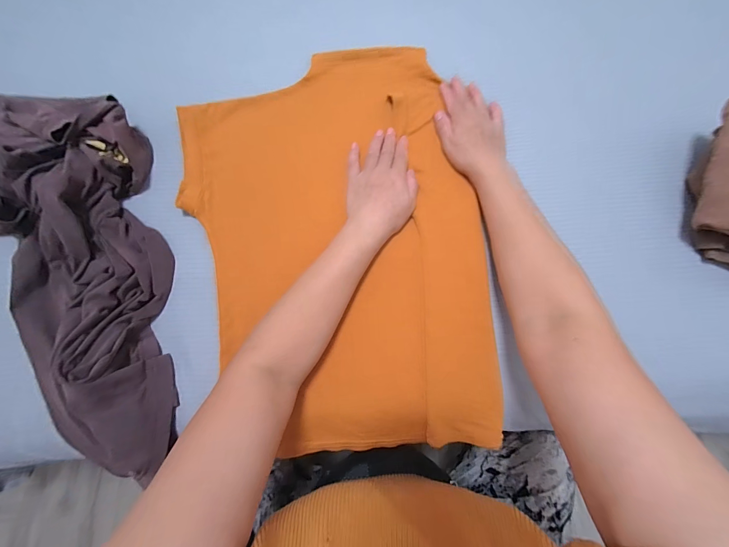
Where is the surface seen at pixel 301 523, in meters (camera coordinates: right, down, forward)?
(-0.051, 0.202, 0.248)

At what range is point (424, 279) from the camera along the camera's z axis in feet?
1.232

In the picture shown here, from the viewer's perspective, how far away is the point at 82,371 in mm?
319

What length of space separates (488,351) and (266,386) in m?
0.251

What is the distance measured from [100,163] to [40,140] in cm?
8.5

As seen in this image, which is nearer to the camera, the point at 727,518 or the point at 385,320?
the point at 727,518

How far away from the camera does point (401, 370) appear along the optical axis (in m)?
0.359

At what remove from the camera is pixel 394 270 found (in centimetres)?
37.9

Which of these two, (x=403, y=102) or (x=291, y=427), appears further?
(x=403, y=102)

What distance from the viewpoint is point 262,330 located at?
31.5 cm

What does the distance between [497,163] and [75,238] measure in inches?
20.17

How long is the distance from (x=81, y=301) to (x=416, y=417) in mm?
405

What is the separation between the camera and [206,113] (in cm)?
41.9

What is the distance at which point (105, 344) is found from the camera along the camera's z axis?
33.6 centimetres

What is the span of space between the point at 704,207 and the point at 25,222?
2.601ft

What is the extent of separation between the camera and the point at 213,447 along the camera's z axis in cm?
22.8

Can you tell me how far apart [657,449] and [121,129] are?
1.932 ft

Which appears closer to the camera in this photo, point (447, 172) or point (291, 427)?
point (291, 427)

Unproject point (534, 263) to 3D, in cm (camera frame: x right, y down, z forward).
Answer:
(18.2, -1.1, 32.7)

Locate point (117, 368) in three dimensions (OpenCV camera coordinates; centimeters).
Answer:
(-27.0, 10.3, 33.5)

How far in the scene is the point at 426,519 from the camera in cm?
24.9
